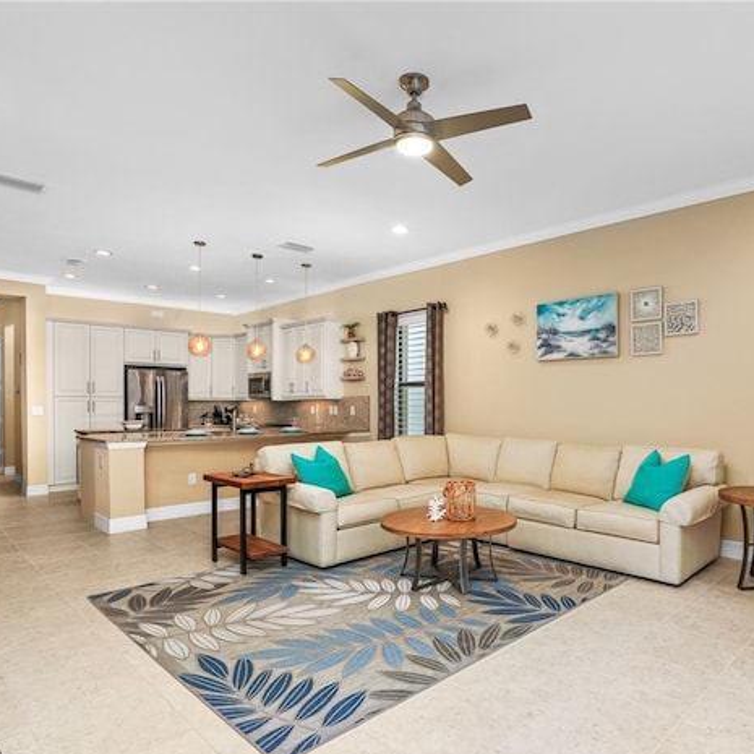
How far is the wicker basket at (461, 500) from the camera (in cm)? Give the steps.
Opposite edges: (459, 478), (459, 521)
Physical span ~ 29.8 cm
Span in pixels = 521 - 478 = 43 px
Focal length ~ 560 px
Depth = focal length * physical span / span in pixels = 560 * 29.8 / 43 = 388.1 cm
